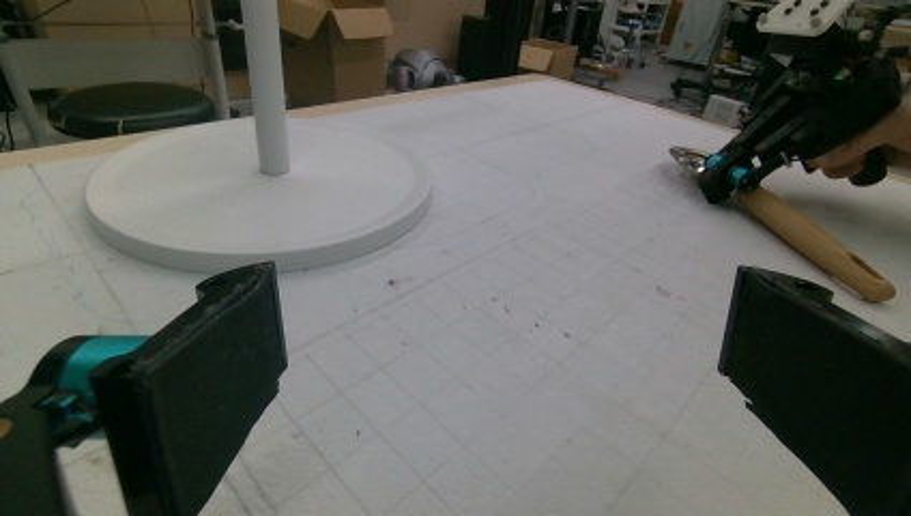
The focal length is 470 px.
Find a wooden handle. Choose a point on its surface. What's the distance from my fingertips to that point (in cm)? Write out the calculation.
Where the fingertips would meet: pixel (498, 284), depth ~ 11.2 cm
Wooden handle: pixel (804, 231), depth ~ 30.7 cm
Forward = object depth - fingertip depth = 30.7 - 11.2 = 19.5 cm
Right of the fingertips ~ 22.3 cm
Down from the fingertips ~ -2.4 cm
Straight-line distance = sqrt(forward**2 + right**2 + down**2) = sqrt(19.5**2 + 22.3**2 + (-2.4)**2) = 29.7 cm
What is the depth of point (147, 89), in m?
1.130
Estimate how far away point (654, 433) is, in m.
0.176
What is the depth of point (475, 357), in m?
0.201
